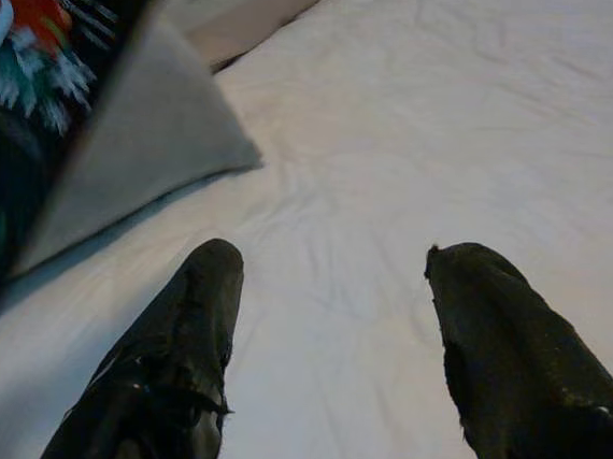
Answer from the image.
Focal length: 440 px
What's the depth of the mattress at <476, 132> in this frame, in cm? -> 50.3 centimeters.
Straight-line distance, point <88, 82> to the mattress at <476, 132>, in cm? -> 42.3 centimeters.
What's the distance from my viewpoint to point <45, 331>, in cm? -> 33.8 centimeters.
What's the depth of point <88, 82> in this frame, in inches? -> 8.2 inches.
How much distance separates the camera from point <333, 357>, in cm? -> 30.1 centimeters.
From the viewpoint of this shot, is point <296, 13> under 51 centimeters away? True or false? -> False.
